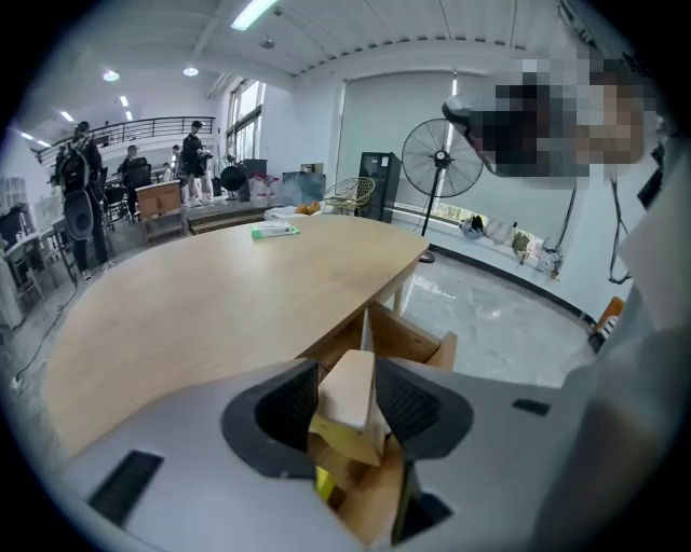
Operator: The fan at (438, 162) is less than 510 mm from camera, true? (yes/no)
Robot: no
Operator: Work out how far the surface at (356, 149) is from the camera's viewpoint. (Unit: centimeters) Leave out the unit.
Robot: 218.6
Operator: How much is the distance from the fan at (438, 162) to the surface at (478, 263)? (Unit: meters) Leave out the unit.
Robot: 1.301
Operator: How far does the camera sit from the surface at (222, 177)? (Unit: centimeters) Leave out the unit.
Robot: 227.6
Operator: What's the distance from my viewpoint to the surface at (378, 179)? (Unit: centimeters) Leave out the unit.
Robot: 166.4
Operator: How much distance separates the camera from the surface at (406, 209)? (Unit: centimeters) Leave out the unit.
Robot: 218.1
